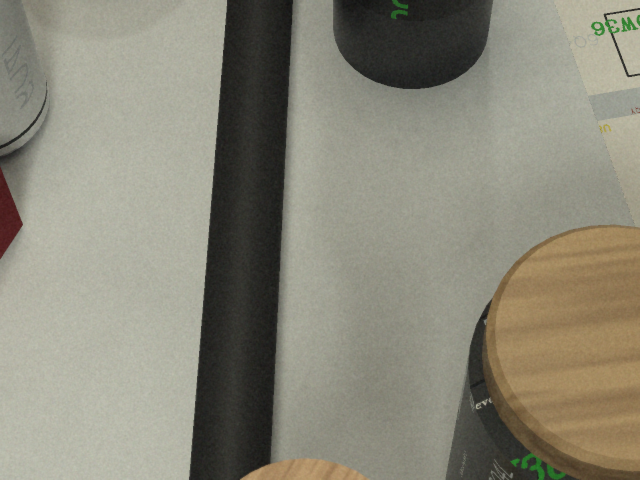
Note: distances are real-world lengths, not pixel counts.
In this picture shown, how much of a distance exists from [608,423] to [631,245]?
0.049 meters

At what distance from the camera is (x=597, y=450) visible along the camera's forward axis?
12.32 inches

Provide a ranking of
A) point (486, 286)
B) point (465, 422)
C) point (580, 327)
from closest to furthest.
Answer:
point (580, 327) → point (465, 422) → point (486, 286)

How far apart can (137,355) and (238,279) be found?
46 mm

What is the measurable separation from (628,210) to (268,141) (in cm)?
13.0

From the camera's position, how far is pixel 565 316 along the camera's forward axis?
330 mm

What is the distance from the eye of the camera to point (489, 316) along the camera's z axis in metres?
0.332

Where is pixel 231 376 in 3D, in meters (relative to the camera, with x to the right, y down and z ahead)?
(-0.028, 0.043, 0.428)

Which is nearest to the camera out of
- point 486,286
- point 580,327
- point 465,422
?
point 580,327

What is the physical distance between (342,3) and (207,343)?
0.139 m

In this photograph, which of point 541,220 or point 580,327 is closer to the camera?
point 580,327

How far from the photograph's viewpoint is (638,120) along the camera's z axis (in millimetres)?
505

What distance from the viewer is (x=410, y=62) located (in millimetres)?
500

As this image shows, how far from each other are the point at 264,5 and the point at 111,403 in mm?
157

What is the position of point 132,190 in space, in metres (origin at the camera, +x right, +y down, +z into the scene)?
(-0.068, -0.018, 0.493)

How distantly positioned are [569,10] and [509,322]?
235 mm

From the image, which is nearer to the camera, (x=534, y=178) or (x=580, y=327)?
(x=580, y=327)

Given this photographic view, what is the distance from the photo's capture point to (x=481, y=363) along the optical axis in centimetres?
34.3

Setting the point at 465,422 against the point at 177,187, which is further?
the point at 177,187

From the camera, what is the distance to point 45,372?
0.457 metres

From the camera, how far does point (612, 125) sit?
19.84 inches

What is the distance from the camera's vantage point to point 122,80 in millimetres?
518

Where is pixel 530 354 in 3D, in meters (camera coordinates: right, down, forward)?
(0.050, 0.027, 0.325)
